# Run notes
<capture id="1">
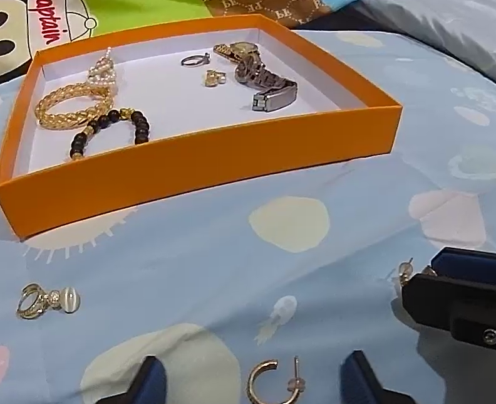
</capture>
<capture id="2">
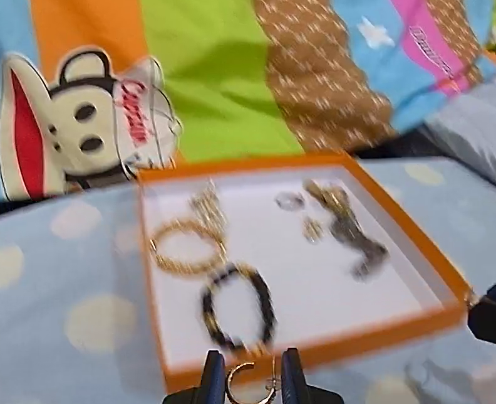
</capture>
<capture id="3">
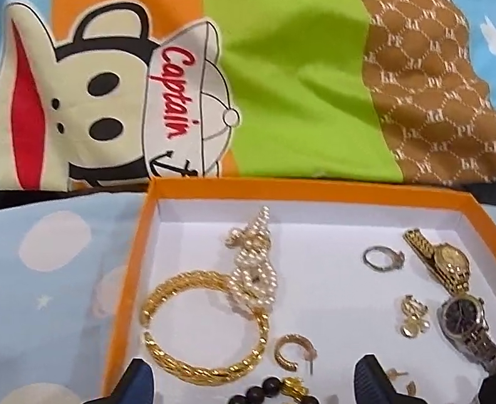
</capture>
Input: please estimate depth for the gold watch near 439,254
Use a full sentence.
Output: In camera coordinates, the gold watch near 439,254 has a depth of 20 cm.
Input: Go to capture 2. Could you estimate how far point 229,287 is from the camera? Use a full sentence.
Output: Point 229,287 appears at a camera distance of 26 cm.
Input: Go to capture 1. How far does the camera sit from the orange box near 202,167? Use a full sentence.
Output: The camera is separated from the orange box near 202,167 by 18 cm.
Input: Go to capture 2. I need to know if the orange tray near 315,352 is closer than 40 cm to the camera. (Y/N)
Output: Y.
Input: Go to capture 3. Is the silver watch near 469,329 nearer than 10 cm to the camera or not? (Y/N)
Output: N.
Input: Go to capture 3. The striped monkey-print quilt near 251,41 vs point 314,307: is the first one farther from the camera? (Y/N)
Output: Y.
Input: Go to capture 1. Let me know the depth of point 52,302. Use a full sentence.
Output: The camera is separated from point 52,302 by 14 cm.
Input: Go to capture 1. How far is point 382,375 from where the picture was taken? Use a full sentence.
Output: The range from the camera to point 382,375 is 12 cm.
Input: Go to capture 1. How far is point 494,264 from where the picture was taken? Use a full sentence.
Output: The photo places point 494,264 at a depth of 12 cm.
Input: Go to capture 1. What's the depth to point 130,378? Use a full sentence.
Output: Looking through the camera, point 130,378 is about 11 cm away.
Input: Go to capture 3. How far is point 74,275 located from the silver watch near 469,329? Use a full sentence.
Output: A string stretched from point 74,275 to the silver watch near 469,329 would measure 21 cm.
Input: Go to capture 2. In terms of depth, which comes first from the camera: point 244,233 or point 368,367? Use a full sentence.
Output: Of point 244,233 and point 368,367, the one in front from the camera's view is point 368,367.
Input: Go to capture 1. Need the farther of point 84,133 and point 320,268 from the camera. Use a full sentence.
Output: Depth comparison of point 84,133 and point 320,268: the farther is point 84,133.
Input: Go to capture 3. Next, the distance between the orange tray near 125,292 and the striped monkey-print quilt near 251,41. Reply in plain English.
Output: Straight-line distance, the orange tray near 125,292 to the striped monkey-print quilt near 251,41: 25 cm.
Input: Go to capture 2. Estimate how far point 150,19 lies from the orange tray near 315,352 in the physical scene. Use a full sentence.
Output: The distance of the orange tray near 315,352 from point 150,19 is about 41 cm.
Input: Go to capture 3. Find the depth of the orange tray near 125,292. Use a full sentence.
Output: Measured from the camera, the orange tray near 125,292 is 15 cm away.
